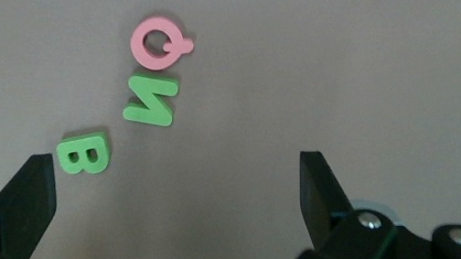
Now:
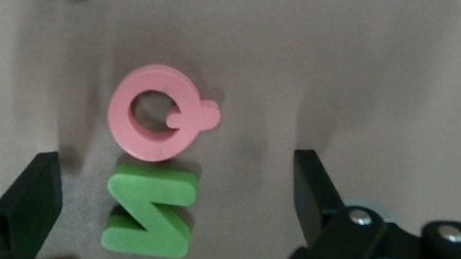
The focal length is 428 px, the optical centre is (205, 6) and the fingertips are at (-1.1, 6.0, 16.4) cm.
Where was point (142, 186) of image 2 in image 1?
[147, 83]
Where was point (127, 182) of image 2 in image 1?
[139, 81]
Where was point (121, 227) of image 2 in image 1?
[135, 106]
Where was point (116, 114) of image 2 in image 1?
[135, 42]
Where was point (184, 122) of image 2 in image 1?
[173, 48]
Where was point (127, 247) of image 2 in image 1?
[137, 118]
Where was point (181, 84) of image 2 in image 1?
[172, 28]
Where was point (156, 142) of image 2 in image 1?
[156, 59]
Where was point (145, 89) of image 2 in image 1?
[152, 29]
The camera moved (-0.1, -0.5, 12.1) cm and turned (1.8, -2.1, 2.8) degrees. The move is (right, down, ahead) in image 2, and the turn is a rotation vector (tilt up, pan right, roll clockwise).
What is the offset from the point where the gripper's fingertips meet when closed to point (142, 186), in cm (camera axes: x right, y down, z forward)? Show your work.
Match in image 1: (147, 83)
Lens distortion: small
With the camera's turn undone = (147, 83) rotated by (-1.8, 2.1, -2.8) degrees = (167, 99)
Parallax in y = 99 − 186 = -87 px
Pixels from centre = 99 − 6 = 93 px
Depth = (focal length × move down − pixels from centre × move ahead) / parallax = (428 × (-0.5) − 93 × 12.1) / (-87) = (-214 − 1125.3) / (-87) = -1339.3 / (-87) = 15.4 cm
Right of the camera = (x − centre x) × depth / focal length = (142 − 205) × 15.4 / 428 = -2.3 cm
Down from the camera = (y − centre y) × depth / focal length = (186 − 6) × 15.4 / 428 = 6.5 cm
From the fingertips = (right, down, depth) − fingertips = (-2.3, 6.5, 15.4) − (-1.1, 6.0, 16.4) = (-1.2, 0.5, -1.0) cm
If I closed now, would that point be between the fingertips? yes
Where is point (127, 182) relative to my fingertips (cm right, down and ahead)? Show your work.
Match in image 1: (139, 81)
Lens distortion: small
With the camera's turn undone = (139, 81) rotated by (-1.8, 2.1, -2.8) degrees = (159, 97)
Parallax in y = 97 − 182 = -85 px
Pixels from centre = 97 − 6 = 91 px
Depth = (focal length × move down − pixels from centre × move ahead) / parallax = (428 × (-0.5) − 91 × 12.1) / (-85) = (-214 − 1101.1) / (-85) = -1315.1 / (-85) = 15.5 cm
Right of the camera = (x − centre x) × depth / focal length = (127 − 205) × 15.5 / 428 = -2.8 cm
Down from the camera = (y − centre y) × depth / focal length = (182 − 6) × 15.5 / 428 = 6.4 cm
From the fingertips = (right, down, depth) − fingertips = (-2.8, 6.4, 15.5) − (-1.1, 6.0, 16.4) = (-1.7, 0.4, -0.9) cm
If I closed now, would that point be between the fingertips? yes
